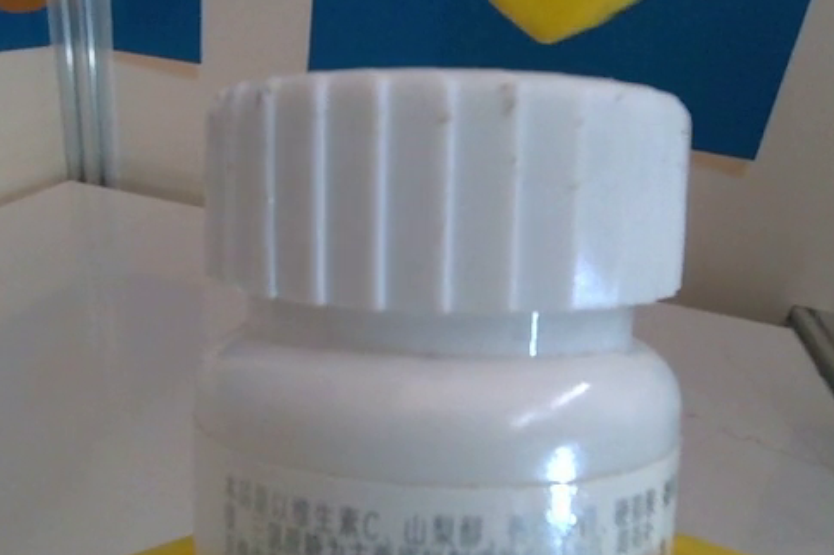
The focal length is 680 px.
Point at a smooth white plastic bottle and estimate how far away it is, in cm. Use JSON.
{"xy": [432, 459], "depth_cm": 4.9}
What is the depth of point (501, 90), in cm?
4.7
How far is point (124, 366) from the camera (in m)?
0.41
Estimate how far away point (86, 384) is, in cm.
39.0
